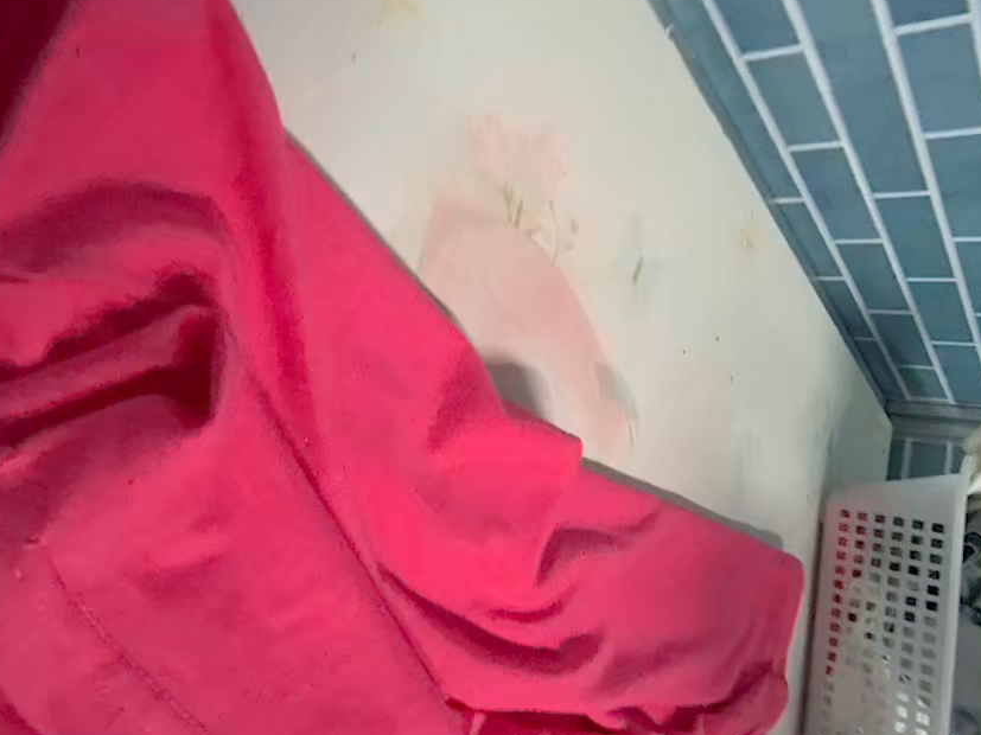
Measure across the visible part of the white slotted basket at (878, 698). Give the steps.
Physical size ≈ 10.2 cm
Edges: (811, 644), (953, 652)
Size in the image = √((953 - 811)² + (652 - 644)²) = 142 px
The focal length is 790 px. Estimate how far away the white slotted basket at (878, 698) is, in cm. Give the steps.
Depth = focal length · physical size / size in the image = 790 · 10.2 / 142 = 56.7 cm
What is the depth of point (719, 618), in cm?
48.8
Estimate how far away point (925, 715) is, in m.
0.56
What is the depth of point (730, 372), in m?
0.52
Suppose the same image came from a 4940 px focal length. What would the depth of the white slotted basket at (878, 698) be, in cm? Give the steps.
Depth = focal length · physical size / size in the image = 4940 · 10.2 / 142 = 354.8 cm
